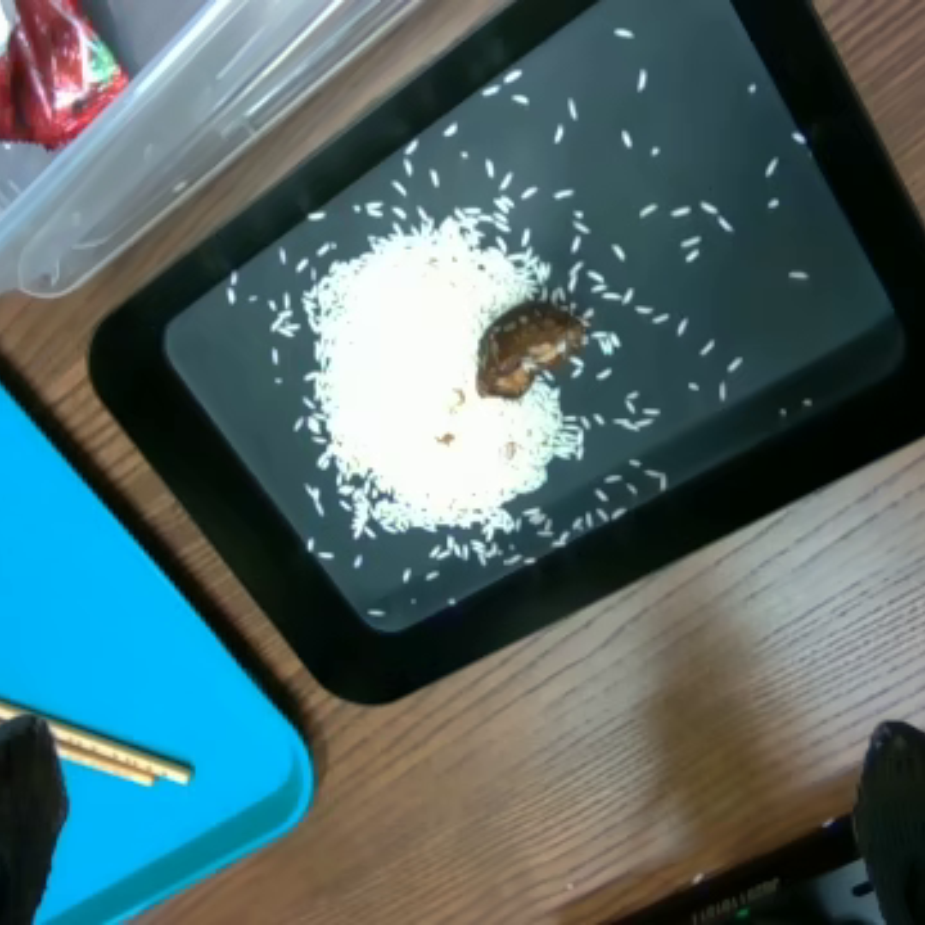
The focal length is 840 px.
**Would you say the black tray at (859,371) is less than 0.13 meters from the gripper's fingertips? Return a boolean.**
false

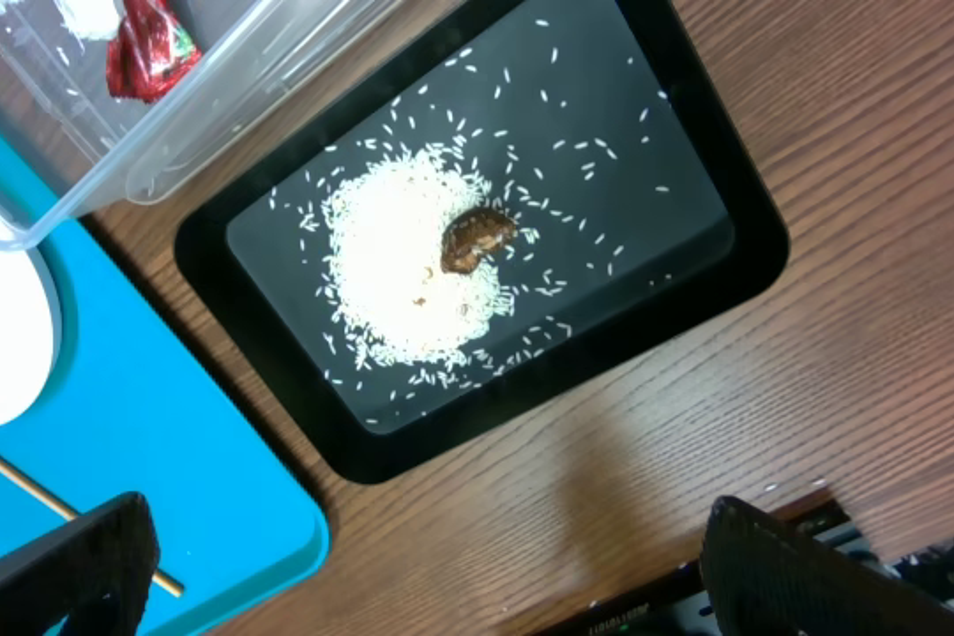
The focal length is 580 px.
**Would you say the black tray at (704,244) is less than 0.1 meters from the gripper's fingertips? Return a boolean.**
false

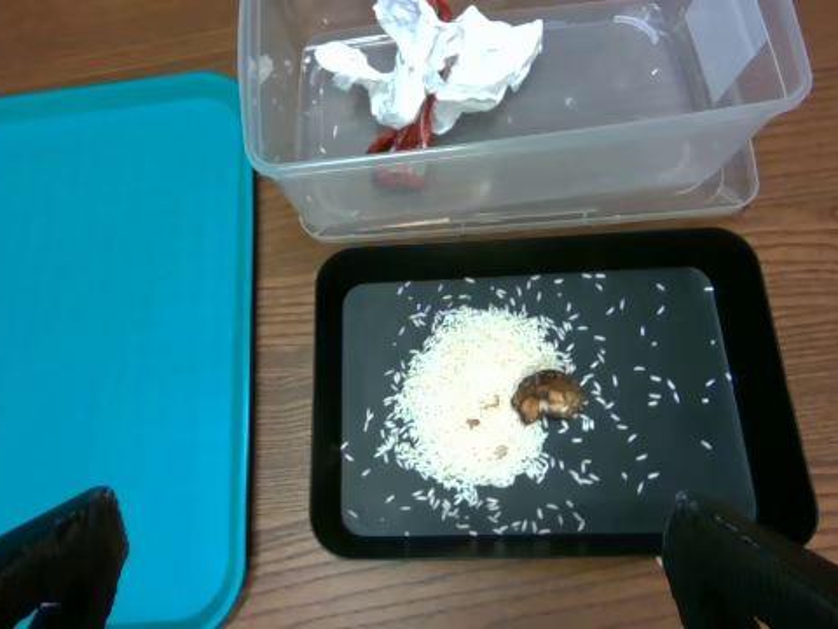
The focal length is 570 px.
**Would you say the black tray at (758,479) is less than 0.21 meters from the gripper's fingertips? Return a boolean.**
false

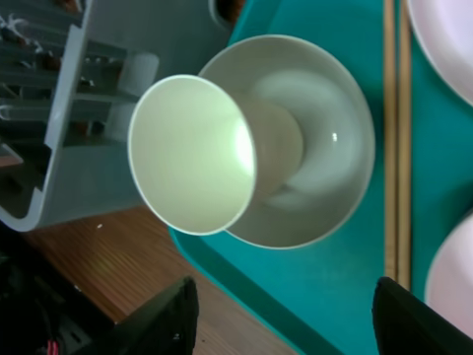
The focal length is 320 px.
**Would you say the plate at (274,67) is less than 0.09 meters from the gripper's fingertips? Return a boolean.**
false

